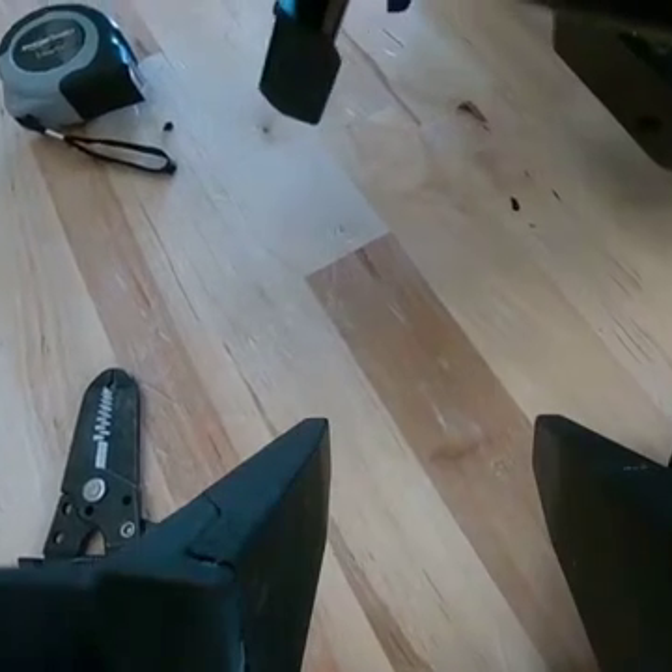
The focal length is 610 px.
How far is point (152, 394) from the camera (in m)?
0.249
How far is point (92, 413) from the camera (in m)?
0.239
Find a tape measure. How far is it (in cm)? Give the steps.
Location: (68, 71)
Edges: (20, 122), (141, 77)
Span in pixels = √((141 − 20)² + (122 − 77)²) = 129 px
True span ≈ 6.4 cm
Distance from the camera = focal length × true span ÷ span in pixels = 610 × 6.4 ÷ 129 = 30.3 cm
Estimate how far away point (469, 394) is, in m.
0.236
